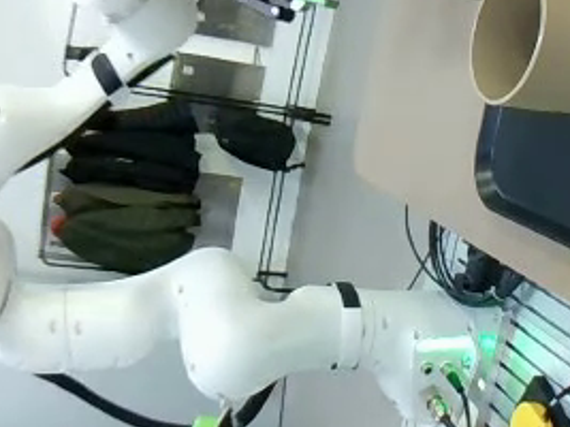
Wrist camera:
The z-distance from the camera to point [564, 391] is 81 centimetres.
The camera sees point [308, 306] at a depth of 98 centimetres.
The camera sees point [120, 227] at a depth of 403 centimetres.
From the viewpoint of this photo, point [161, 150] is 399 centimetres away.
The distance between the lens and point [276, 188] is 441 centimetres.
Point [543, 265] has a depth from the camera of 64 centimetres.
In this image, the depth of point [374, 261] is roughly 325 centimetres.
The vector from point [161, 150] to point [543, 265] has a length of 348 centimetres.
